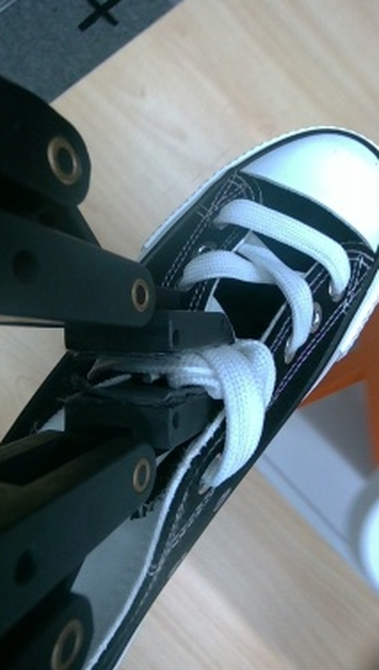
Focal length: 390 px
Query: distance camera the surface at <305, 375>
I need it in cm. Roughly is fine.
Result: 12 centimetres.
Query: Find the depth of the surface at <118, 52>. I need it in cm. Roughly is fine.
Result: 31 centimetres.
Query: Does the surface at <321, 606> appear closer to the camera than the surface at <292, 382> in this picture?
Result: No.
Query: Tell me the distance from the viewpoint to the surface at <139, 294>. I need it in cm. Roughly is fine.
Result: 8 centimetres.
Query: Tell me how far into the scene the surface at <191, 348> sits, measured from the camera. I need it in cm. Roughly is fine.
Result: 9 centimetres.
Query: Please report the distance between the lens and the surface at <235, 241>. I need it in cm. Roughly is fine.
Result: 13 centimetres.
